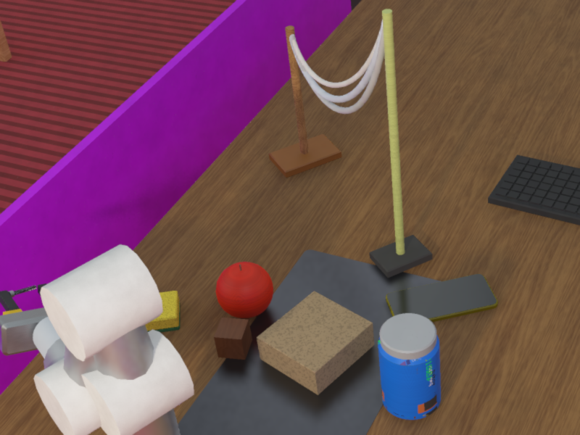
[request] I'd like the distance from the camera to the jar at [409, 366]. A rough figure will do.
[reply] 1.2 meters
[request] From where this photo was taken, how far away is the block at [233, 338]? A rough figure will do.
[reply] 1.4 meters
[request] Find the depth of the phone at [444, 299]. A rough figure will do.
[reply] 1.5 meters
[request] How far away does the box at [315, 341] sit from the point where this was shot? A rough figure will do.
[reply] 1.4 meters
